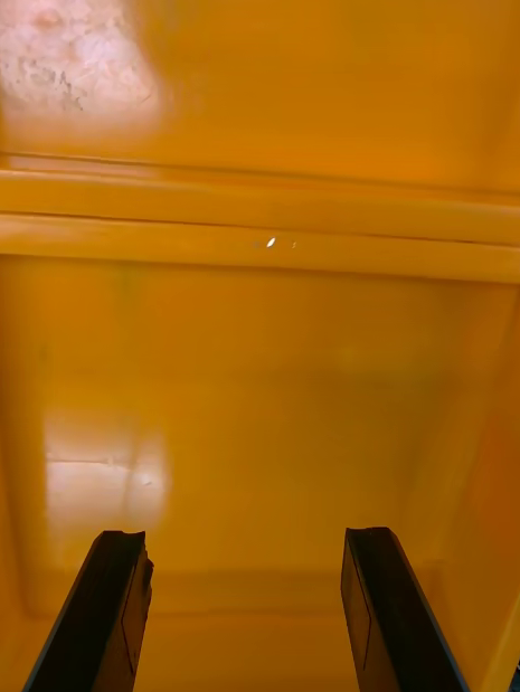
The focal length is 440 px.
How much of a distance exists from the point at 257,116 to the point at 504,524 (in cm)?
26.8

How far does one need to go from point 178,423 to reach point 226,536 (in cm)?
9.4

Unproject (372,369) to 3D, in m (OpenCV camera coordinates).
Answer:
(0.067, 0.014, 0.262)

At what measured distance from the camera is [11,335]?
0.774 feet

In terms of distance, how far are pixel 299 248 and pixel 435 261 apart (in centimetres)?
5.5

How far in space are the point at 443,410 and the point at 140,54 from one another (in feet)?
0.840

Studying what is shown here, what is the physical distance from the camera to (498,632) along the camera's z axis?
0.271 meters

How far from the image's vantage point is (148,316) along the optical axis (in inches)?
9.39

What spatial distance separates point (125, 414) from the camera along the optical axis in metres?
0.259

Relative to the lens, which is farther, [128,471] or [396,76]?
[128,471]

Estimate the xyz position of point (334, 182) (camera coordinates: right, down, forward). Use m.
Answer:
(0.038, -0.082, 0.221)

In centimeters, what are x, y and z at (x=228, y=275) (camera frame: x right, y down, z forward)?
(-1.7, -3.8, 23.4)

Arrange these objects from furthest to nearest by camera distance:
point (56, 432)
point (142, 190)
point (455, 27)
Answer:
point (56, 432)
point (455, 27)
point (142, 190)

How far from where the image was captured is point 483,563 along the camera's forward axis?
28.3 centimetres

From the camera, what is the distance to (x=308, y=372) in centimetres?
25.9

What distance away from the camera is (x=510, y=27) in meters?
0.204

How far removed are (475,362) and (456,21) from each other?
17.8 centimetres

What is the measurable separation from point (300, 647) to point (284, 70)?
0.368 meters

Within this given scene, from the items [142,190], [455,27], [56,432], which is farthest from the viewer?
[56,432]

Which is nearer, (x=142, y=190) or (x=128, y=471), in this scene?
(x=142, y=190)

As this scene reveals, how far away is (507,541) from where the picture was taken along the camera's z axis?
262mm

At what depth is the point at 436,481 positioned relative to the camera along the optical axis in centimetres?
29.8

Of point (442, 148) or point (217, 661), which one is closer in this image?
point (442, 148)
